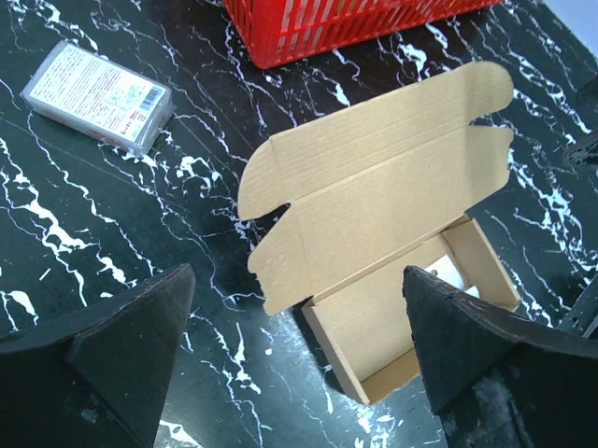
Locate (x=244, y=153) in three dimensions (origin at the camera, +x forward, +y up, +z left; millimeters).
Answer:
(375, 76, 58)

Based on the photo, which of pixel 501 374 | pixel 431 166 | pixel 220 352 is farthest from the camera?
pixel 220 352

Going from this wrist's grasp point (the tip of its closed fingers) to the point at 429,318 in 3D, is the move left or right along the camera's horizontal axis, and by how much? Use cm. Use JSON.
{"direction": "right", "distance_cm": 4.4}

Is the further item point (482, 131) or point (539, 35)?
point (539, 35)

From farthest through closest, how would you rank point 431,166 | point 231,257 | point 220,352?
1. point 231,257
2. point 220,352
3. point 431,166

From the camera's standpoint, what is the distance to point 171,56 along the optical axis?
0.39m

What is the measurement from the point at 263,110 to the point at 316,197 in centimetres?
17.6

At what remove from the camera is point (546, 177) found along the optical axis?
454 millimetres

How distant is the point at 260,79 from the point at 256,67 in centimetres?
1.6

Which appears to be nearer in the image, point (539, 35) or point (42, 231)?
point (42, 231)

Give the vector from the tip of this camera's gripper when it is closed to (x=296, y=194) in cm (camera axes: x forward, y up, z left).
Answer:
(10.3, 4.2, 0.1)

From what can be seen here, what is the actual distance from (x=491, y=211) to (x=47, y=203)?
1.512 feet

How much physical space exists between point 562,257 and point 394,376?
10.70 inches

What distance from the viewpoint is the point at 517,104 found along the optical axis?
1.560ft

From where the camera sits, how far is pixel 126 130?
1.071 feet

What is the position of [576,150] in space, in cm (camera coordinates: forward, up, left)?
(24.8, 5.3, -19.1)

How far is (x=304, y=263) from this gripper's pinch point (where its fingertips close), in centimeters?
13.0

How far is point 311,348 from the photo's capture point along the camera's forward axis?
33.9 cm

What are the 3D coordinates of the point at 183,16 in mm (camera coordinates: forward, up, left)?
(401, 235, 130)

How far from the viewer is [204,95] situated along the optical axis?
0.38 meters

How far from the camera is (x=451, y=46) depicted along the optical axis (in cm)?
47.7

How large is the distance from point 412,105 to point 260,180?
0.13 m

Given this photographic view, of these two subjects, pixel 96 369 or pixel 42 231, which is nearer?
pixel 96 369

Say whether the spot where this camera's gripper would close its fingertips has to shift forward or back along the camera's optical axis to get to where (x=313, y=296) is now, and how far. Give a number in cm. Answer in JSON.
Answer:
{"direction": "forward", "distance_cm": 15.4}

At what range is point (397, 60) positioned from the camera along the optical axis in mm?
451

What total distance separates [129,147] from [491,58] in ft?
1.54

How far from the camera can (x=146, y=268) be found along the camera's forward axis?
326mm
